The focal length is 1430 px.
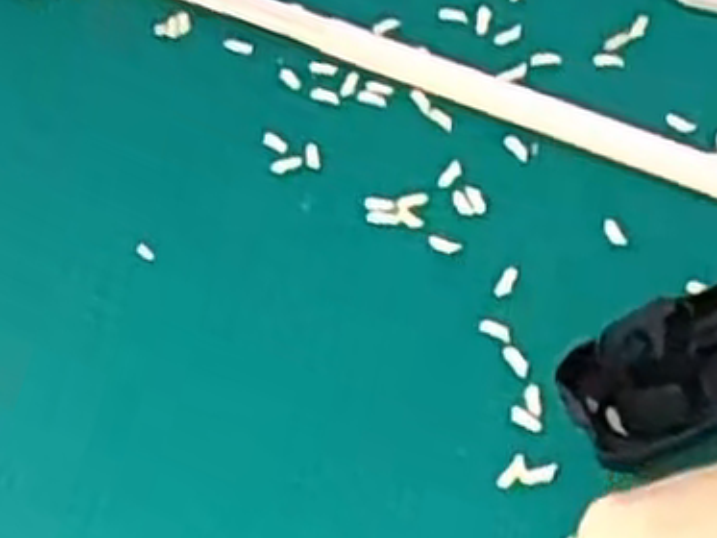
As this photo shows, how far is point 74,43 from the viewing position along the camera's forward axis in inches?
27.83

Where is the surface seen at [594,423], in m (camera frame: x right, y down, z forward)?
(0.089, 0.058, 0.538)

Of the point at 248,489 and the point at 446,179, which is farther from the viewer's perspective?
the point at 446,179

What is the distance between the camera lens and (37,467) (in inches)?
22.86

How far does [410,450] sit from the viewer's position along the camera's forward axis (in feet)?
1.86

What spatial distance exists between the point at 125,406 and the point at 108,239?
86mm

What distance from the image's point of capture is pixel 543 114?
63.1 cm

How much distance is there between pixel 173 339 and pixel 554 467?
0.17 m

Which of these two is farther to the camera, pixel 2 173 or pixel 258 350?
pixel 2 173

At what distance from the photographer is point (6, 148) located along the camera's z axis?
67.6 centimetres

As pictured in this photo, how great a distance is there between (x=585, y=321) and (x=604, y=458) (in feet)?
0.23

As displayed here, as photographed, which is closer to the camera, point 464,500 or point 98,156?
point 464,500

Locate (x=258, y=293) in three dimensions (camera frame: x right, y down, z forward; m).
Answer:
(-0.042, 0.010, 0.615)

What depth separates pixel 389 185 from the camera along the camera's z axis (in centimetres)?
63.3

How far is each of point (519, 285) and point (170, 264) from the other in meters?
0.15

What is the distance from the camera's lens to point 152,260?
633 mm

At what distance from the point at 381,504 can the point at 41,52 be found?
0.975 feet

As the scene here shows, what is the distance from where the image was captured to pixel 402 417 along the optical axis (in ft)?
1.88

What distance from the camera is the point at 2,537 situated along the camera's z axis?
56.3cm

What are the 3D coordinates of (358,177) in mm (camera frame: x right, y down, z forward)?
(0, -41, 638)

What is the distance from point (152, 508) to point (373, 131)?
0.648 feet
